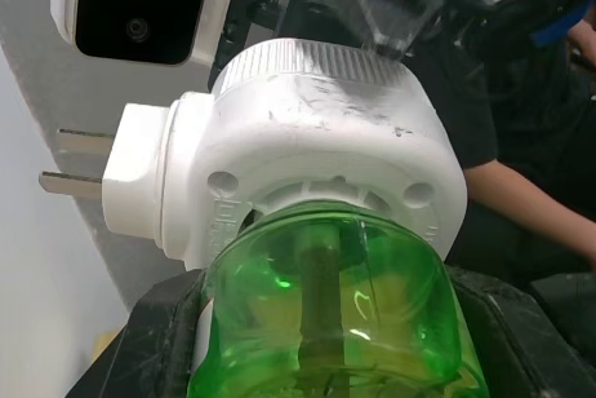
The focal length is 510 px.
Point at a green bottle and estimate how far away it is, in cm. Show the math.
Pixel: (338, 381)
Endpoints: (197, 328), (480, 373)
Apparent size = sqrt((480 - 197)^2 + (373 - 328)^2) = 287 px
Physical size ≈ 4.0 cm
Depth = focal length * physical size / apparent size = 510 * 4.0 / 287 = 7.1 cm
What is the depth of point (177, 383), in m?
0.067
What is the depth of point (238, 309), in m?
0.071
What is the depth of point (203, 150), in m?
0.099
